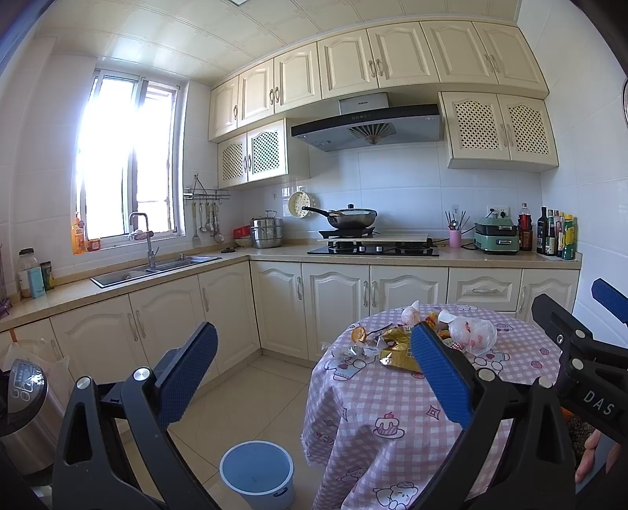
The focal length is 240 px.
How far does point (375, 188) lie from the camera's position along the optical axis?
1.708 metres

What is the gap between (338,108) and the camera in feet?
4.739

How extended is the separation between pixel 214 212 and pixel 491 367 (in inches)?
84.03

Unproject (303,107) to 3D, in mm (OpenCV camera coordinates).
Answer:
(-70, -1006, 1427)

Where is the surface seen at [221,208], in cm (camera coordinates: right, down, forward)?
(-83.2, -42.5, 205.1)

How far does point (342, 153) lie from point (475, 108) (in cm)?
107.5

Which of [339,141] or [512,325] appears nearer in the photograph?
[512,325]

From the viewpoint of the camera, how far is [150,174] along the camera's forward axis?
5.096 feet

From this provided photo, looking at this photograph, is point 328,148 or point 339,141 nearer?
point 339,141

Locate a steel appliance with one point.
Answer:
[24, 396]

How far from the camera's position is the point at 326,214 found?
1.462m

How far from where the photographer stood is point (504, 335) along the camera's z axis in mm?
451

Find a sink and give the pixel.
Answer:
[157,269]

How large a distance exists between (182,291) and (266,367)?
2.682 feet

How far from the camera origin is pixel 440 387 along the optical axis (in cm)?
8.0

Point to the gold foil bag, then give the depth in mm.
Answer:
[397,347], 451 mm

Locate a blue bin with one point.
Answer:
[257,473]

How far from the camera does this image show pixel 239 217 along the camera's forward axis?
2236 mm

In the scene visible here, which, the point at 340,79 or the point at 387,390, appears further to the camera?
the point at 340,79

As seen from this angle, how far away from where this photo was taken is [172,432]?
848mm

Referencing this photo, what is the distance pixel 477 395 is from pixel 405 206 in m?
1.718
